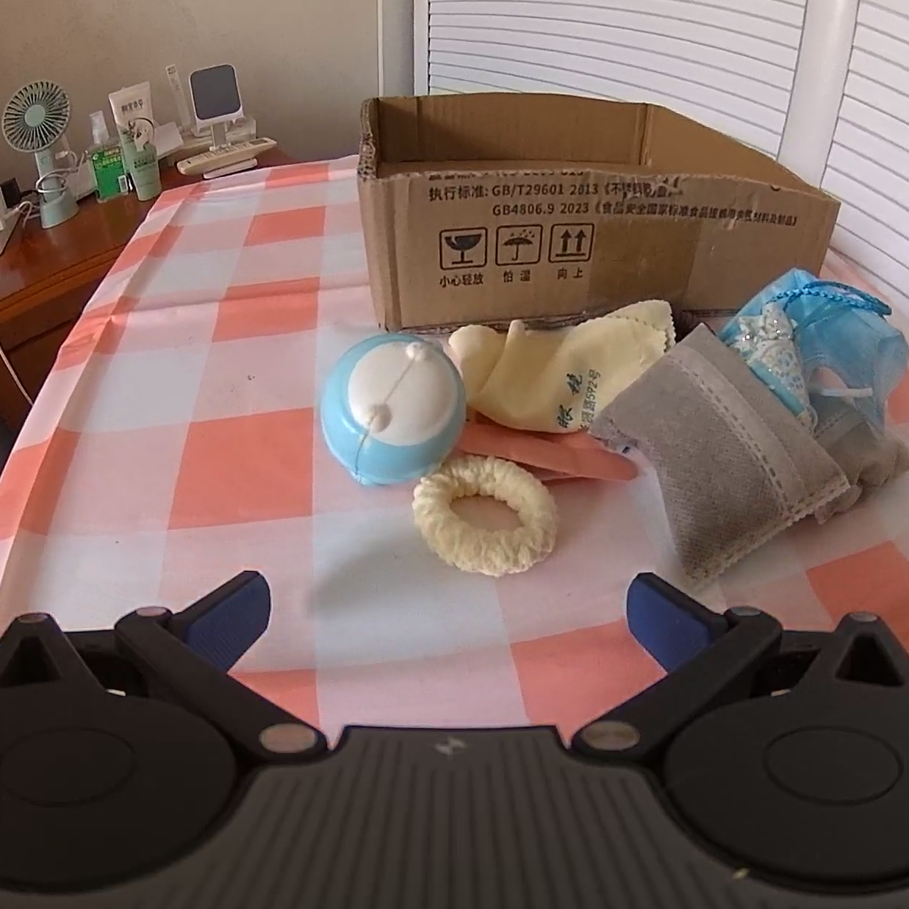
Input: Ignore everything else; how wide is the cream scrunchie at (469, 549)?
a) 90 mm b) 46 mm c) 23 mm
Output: b
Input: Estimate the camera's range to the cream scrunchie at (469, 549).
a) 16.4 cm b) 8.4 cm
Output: a
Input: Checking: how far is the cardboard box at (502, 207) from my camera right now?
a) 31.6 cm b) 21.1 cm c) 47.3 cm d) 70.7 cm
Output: b
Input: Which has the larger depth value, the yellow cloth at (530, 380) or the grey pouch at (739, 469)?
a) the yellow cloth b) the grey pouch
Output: a
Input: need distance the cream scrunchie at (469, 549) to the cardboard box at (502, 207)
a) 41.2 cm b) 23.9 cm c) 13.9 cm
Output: c
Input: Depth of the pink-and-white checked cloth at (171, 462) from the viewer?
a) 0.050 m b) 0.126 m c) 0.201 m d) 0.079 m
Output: c
